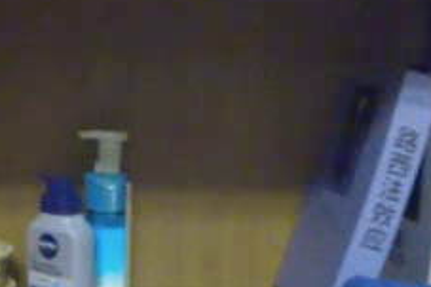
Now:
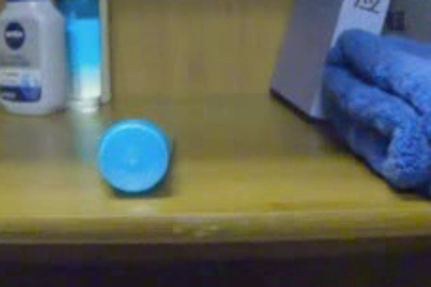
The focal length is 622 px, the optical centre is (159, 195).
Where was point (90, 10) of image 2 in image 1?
[116, 221]
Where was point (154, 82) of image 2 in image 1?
[169, 277]
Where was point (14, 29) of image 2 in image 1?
[47, 240]
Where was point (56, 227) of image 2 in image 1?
out of view
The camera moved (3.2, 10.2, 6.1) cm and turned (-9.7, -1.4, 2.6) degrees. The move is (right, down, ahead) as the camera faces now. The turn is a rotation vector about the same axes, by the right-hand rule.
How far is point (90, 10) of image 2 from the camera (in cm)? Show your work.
Match in image 1: (116, 221)
Lens distortion: too large to triangulate
Depth by eye ≈ 48.5 cm
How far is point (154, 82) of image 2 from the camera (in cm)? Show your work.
Match in image 1: (169, 277)
Lens distortion: too large to triangulate
Depth by eye ≈ 57.3 cm
